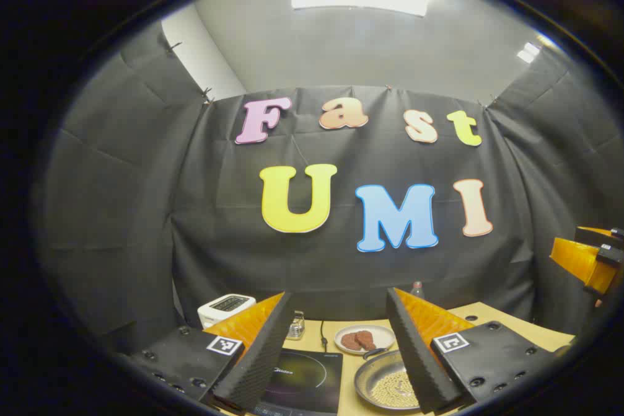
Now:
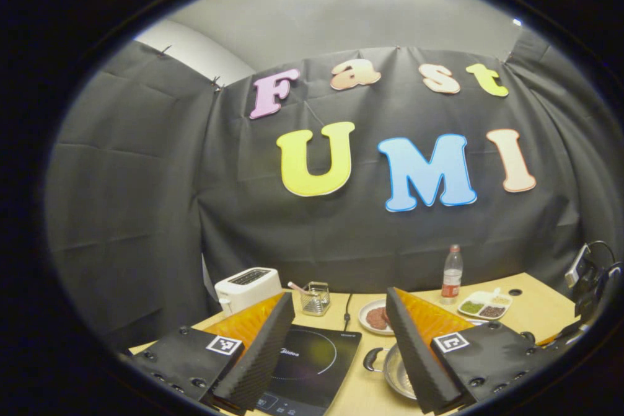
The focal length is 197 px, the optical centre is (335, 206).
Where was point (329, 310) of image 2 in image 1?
[305, 335]
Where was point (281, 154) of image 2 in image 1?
[263, 187]
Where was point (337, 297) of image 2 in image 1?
[310, 324]
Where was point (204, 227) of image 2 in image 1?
[176, 247]
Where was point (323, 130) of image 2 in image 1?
[306, 169]
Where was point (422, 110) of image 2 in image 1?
[399, 158]
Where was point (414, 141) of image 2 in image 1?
[388, 188]
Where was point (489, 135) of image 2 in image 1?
[455, 185]
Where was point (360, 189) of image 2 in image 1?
[336, 229]
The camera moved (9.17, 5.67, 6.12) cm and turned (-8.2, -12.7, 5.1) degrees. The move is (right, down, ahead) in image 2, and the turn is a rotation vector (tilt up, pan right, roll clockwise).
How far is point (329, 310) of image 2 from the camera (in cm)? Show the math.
In image 1: (305, 335)
Lens distortion: too large to triangulate
Depth ≈ 61.9 cm
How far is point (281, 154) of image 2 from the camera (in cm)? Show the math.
In image 1: (263, 187)
Lens distortion: too large to triangulate
Depth ≈ 83.3 cm
